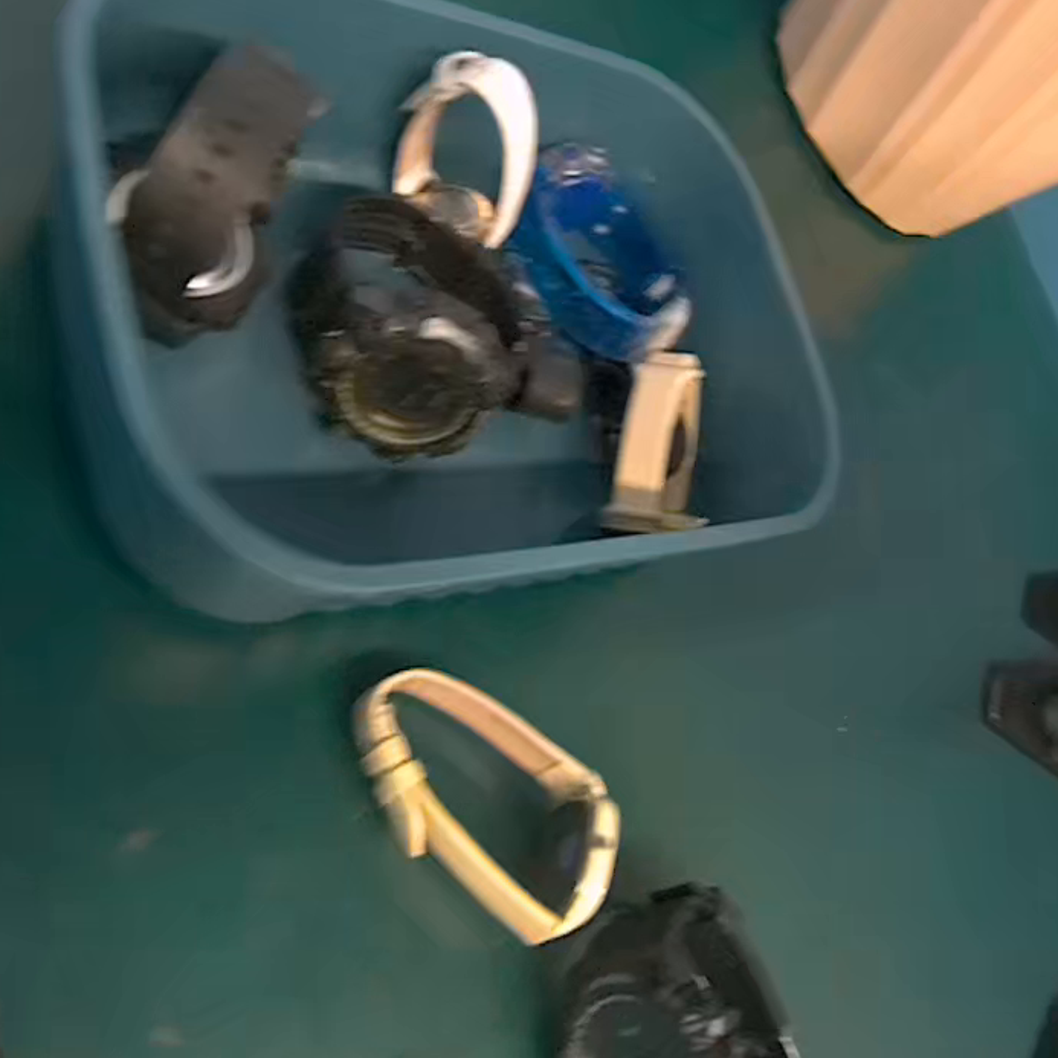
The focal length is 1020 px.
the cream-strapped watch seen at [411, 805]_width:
4.2 centimeters.
